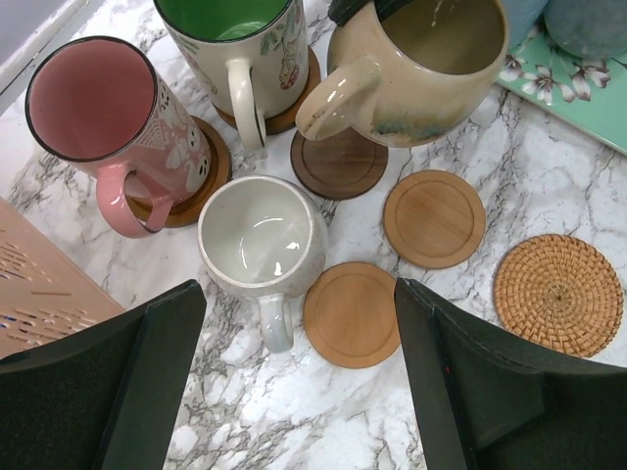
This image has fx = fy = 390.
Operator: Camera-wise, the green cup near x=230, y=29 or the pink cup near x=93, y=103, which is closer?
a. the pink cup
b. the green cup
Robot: a
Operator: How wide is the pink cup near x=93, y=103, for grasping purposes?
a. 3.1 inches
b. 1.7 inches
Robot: a
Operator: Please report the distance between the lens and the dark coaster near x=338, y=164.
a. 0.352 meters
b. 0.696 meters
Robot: a
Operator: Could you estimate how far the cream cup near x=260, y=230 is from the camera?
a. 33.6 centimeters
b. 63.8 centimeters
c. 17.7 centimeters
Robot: a
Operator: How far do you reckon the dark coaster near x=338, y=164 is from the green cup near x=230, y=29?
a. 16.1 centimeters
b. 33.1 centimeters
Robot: a
